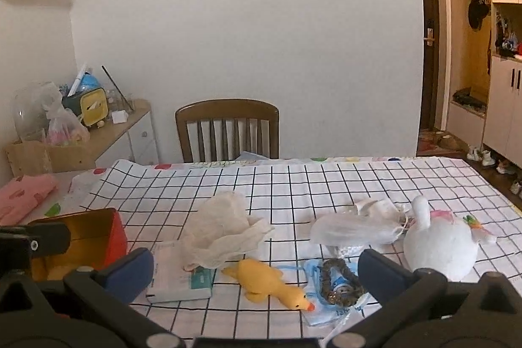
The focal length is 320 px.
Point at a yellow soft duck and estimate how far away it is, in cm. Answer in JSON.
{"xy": [262, 281], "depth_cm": 38.3}
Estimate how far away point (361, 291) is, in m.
0.356
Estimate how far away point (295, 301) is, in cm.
35.7
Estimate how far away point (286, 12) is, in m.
1.209
